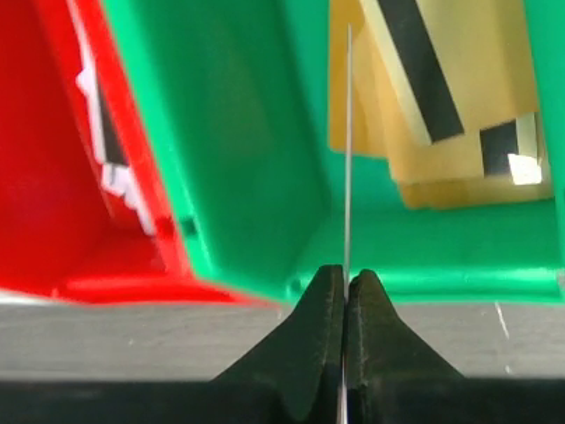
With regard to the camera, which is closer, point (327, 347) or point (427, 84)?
point (327, 347)

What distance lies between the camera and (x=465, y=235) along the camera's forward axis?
20.2 centimetres

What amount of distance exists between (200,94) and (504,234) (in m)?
0.11

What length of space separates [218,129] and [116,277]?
0.344 feet

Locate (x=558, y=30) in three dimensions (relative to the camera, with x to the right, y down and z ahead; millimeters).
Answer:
(56, -37, 116)

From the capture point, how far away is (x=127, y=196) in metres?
0.29

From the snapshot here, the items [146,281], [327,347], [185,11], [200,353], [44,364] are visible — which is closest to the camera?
[327,347]

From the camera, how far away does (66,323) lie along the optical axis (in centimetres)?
37.3

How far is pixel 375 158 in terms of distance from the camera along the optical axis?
8.98 inches

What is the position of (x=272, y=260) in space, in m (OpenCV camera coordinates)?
(-0.003, 0.017, 0.211)

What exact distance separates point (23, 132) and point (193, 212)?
130 mm

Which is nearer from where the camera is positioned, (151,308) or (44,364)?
(151,308)

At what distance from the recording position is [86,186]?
0.978 feet

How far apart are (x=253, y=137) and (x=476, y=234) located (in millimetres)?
82

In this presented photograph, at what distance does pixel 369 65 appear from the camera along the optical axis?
209 mm

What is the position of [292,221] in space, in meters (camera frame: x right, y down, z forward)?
(0.004, 0.004, 0.223)

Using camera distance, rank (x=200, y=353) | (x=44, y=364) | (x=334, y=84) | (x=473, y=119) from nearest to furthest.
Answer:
(x=473, y=119), (x=334, y=84), (x=200, y=353), (x=44, y=364)

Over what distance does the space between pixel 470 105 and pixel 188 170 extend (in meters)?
0.10

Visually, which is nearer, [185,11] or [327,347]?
[327,347]

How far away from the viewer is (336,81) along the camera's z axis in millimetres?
221

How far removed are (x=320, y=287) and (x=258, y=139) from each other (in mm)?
92

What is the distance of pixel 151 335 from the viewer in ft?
1.12

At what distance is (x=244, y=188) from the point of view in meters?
0.20
